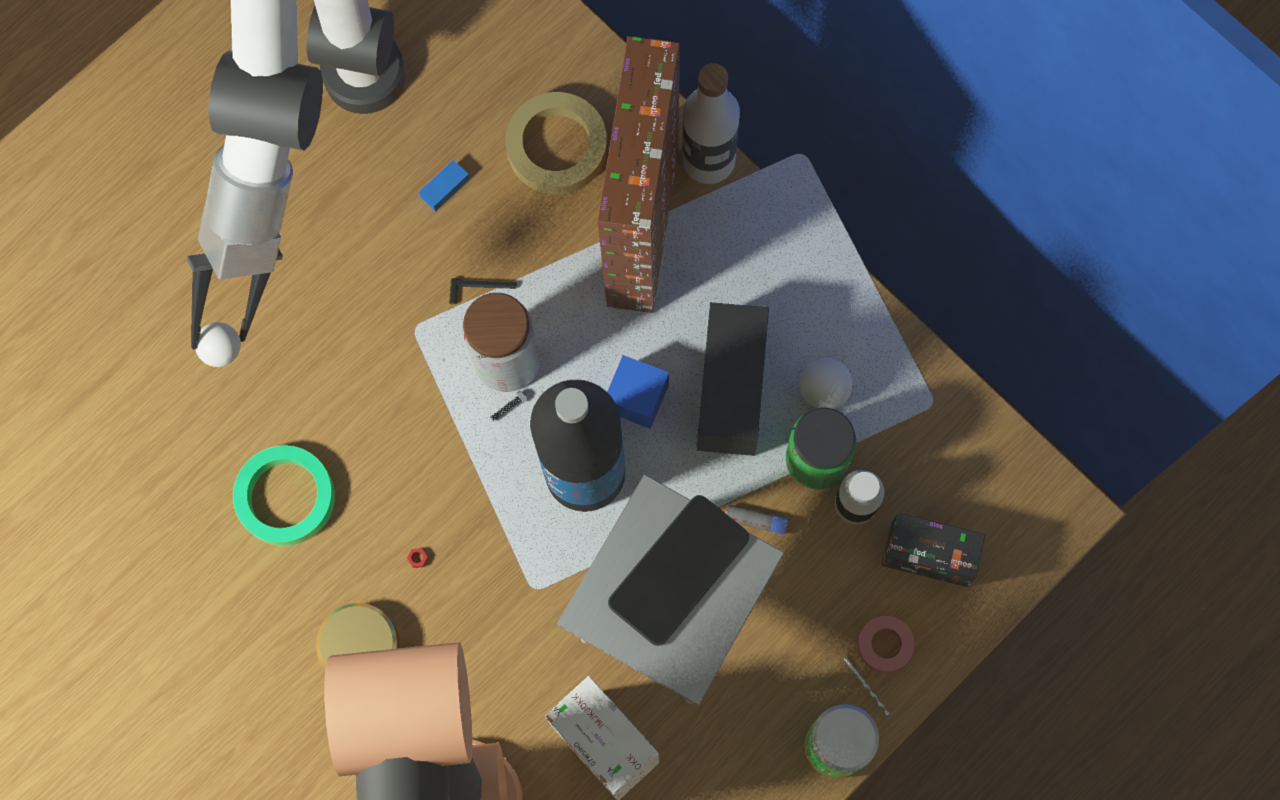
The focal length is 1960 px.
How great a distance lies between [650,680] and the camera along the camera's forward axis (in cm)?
207.3

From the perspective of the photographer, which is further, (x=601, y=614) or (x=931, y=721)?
(x=931, y=721)

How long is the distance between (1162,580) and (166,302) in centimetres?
144.9

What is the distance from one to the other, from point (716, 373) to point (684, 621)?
29.3 centimetres

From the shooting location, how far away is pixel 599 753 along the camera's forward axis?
189.5cm

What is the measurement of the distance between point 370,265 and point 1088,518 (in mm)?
836

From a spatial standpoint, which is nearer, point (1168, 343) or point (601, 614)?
point (601, 614)

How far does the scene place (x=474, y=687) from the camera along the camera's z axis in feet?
6.804

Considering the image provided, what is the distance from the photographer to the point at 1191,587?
2.776 m

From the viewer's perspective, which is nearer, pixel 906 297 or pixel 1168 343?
pixel 1168 343

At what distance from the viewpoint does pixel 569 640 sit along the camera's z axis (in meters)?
2.084

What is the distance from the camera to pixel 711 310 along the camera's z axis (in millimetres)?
2088

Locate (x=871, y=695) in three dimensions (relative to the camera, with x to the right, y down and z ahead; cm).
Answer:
(24.4, 31.1, 206.2)

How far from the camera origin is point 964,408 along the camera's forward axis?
2139mm

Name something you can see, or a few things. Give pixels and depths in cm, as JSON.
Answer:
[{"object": "ball", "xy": [218, 344], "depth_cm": 185.0}, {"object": "jar", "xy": [820, 448], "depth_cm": 201.8}]

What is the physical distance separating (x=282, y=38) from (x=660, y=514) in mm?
605

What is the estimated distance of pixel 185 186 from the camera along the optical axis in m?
2.214

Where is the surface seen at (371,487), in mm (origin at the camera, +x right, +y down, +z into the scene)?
(-292, 95, 2127)
